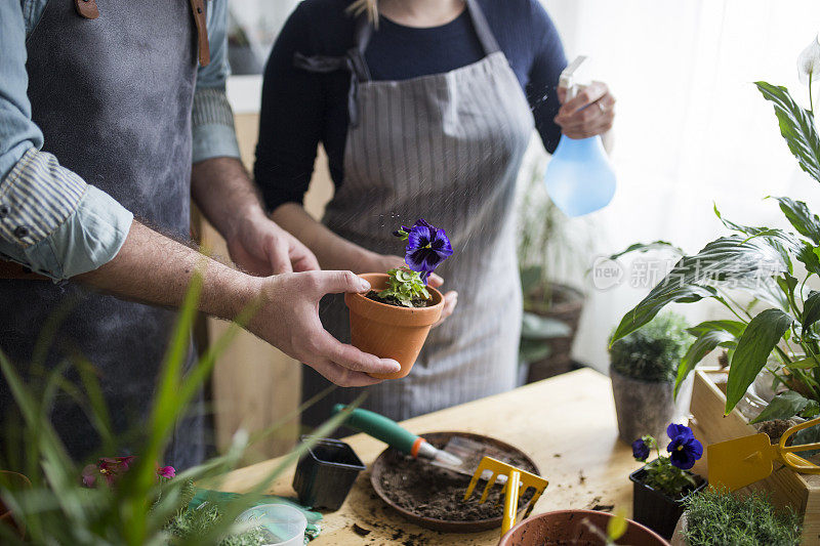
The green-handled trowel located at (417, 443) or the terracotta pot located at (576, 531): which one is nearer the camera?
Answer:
the terracotta pot
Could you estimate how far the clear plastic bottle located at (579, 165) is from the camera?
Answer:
approx. 121.2 centimetres
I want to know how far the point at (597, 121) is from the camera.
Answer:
approx. 121.1 centimetres
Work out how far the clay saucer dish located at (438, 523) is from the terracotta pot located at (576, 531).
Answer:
approx. 18.0 centimetres
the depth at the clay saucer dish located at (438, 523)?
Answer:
approx. 106.0 centimetres
